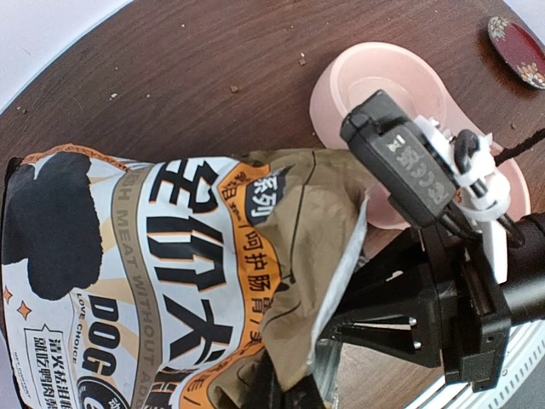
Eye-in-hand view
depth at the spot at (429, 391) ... 0.26 m
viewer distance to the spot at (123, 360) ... 0.15 m
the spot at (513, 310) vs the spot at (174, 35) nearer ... the spot at (513, 310)
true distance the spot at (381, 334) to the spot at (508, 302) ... 0.08 m
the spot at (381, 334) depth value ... 0.15 m
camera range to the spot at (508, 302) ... 0.10 m
